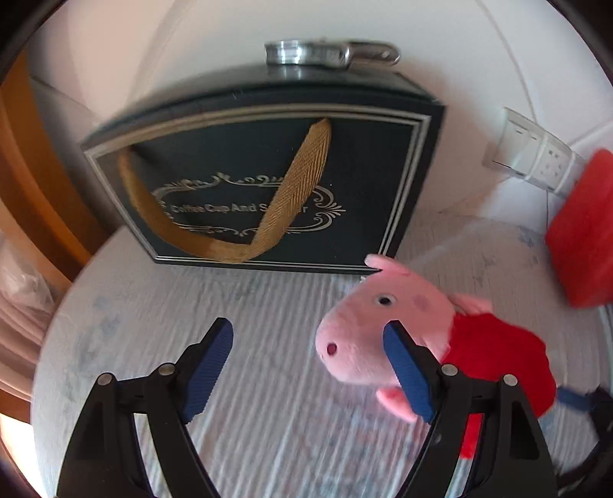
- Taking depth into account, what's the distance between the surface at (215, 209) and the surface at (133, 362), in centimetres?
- about 17.6 centimeters
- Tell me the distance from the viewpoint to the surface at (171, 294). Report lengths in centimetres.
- about 21.8 centimeters
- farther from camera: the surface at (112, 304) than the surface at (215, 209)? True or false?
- true
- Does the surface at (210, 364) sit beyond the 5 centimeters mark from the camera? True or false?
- true
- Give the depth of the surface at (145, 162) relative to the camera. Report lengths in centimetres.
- about 11.9 centimeters
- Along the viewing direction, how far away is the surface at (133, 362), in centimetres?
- about 17.2 centimeters
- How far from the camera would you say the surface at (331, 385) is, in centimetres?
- about 16.8 centimeters
